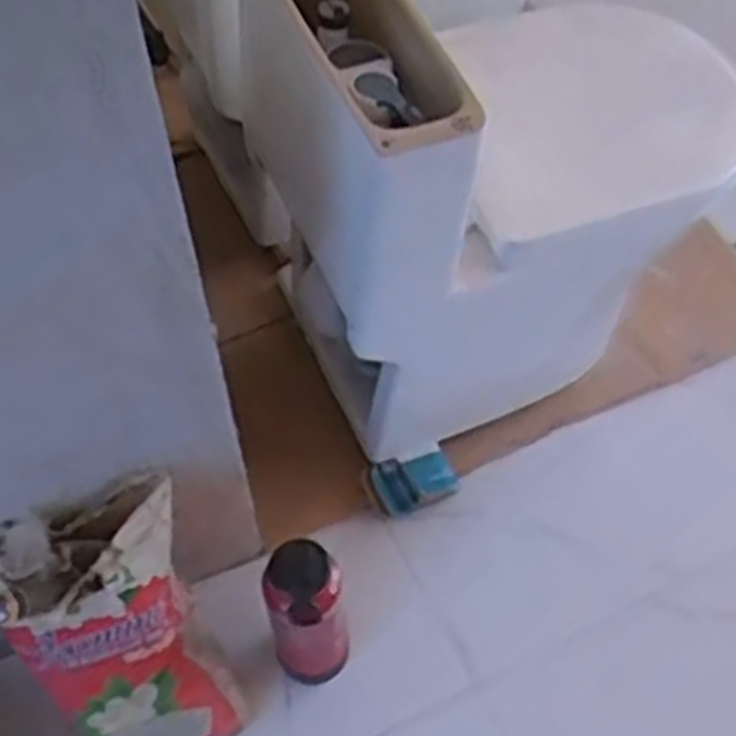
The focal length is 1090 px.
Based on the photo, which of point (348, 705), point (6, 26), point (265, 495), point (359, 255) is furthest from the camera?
point (265, 495)

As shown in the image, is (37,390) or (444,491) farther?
(444,491)

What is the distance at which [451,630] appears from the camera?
1.474 metres

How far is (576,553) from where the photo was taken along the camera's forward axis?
1526 millimetres

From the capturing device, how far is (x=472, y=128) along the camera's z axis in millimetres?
1038

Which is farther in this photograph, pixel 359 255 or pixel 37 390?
pixel 359 255

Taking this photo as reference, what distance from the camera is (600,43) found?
58.88 inches

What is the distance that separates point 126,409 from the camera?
3.683 ft

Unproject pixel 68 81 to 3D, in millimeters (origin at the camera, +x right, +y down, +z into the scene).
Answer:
(-204, -195, 762)

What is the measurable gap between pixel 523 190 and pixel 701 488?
514mm

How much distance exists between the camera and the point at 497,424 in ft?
5.534

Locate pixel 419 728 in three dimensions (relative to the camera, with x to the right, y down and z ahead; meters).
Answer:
(0.067, 0.473, 1.402)

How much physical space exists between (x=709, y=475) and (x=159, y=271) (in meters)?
0.937

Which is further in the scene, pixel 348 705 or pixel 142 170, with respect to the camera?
pixel 348 705

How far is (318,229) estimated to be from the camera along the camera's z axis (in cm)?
128.7

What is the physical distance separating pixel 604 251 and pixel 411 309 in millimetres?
395

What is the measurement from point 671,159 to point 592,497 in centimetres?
48.5

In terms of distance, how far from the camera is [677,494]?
1554 millimetres

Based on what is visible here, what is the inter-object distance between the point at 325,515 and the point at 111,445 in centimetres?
72.6

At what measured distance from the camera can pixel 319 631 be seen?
4.048 feet

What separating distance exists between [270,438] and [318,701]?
0.518 meters

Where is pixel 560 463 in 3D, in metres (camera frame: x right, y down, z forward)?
(0.286, 0.141, 1.597)

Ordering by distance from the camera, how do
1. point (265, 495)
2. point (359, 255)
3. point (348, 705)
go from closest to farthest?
point (359, 255)
point (348, 705)
point (265, 495)
